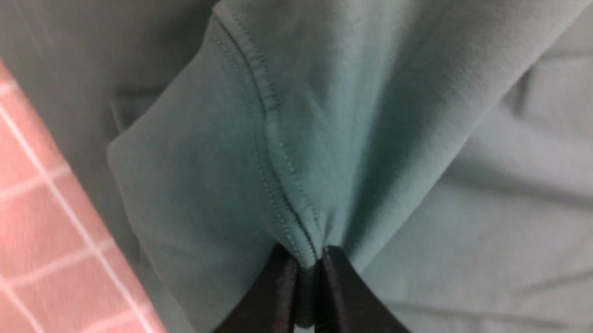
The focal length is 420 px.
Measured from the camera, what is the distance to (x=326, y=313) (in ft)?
0.311

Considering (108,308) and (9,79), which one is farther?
(108,308)

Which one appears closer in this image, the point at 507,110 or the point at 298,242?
the point at 298,242

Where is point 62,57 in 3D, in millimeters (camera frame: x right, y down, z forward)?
(-86, -42, 153)

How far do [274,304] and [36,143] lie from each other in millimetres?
138

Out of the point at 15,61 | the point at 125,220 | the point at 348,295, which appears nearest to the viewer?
the point at 348,295

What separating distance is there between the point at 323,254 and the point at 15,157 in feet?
0.460

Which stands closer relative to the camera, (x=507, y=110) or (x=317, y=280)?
(x=317, y=280)

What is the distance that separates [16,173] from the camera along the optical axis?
17.3 centimetres

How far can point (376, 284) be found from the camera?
193 mm

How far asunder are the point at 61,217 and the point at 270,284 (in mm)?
131

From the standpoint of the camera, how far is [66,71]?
0.156 m

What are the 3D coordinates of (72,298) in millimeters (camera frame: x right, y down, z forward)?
(-104, 58, 193)

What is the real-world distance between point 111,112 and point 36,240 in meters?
0.070

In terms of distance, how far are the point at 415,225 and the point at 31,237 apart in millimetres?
167

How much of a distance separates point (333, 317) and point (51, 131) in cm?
14.4

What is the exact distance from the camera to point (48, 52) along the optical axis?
0.153 metres

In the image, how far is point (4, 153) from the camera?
0.558 feet

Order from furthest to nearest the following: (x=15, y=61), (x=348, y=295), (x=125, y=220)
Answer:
(x=125, y=220) → (x=15, y=61) → (x=348, y=295)

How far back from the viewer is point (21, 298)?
0.629 ft

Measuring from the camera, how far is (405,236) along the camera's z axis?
0.185m

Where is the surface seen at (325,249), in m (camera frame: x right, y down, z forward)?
(0.007, 0.020, 0.110)

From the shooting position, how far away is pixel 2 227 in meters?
0.179
